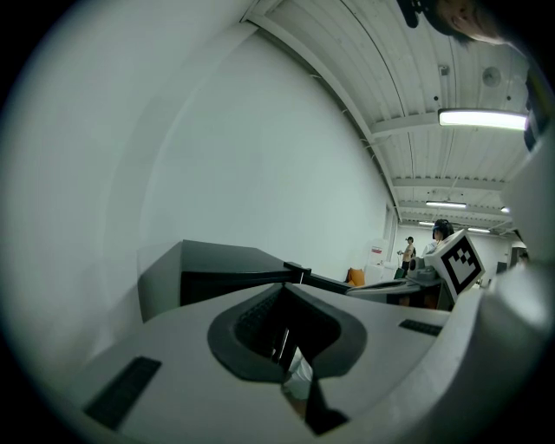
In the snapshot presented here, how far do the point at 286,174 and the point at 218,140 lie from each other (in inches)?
17.43

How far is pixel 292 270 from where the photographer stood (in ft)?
1.402

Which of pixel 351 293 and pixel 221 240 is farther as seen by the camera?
pixel 221 240

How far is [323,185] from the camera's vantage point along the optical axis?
1.066 meters

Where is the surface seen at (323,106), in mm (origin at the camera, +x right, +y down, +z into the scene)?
(426, -1126, 1019)

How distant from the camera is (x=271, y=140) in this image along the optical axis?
718 mm

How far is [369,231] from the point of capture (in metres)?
2.041

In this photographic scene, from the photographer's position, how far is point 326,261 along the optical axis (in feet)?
3.942

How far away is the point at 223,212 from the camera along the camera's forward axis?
0.592 meters

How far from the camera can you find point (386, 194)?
2.824m

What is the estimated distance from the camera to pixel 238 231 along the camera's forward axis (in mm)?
649

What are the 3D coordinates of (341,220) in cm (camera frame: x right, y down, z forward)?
(64.9, 0.8, 131.0)

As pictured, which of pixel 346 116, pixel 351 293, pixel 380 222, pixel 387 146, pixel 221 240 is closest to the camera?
pixel 351 293

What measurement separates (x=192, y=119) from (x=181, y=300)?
695mm

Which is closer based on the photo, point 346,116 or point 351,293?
point 351,293

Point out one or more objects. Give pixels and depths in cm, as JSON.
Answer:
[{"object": "fridge", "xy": [216, 270], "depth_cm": 27.6}]

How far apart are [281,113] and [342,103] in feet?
3.656

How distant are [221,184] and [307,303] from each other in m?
0.619
